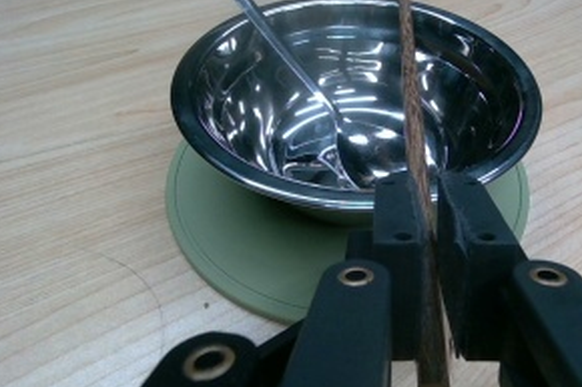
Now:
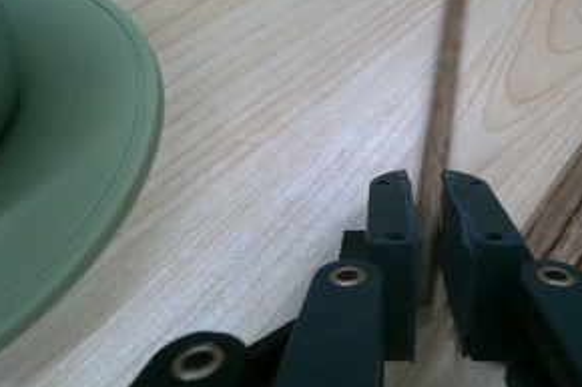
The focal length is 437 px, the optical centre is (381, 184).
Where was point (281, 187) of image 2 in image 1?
out of view
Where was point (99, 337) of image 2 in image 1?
hidden
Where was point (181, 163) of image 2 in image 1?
[544, 220]
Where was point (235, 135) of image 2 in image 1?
[575, 211]
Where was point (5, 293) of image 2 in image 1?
hidden
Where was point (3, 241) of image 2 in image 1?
hidden
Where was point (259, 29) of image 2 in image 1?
[574, 145]
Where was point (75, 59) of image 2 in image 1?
hidden
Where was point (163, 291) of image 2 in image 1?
hidden
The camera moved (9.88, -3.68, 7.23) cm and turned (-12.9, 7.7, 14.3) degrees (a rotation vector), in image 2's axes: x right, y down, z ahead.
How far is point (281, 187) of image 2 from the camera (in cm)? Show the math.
Match in image 1: out of view, so can't triangulate
Estimated depth ~ 12.1 cm
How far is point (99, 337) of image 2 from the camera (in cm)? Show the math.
Match in image 1: hidden, so can't triangulate
Estimated depth ~ 9.9 cm
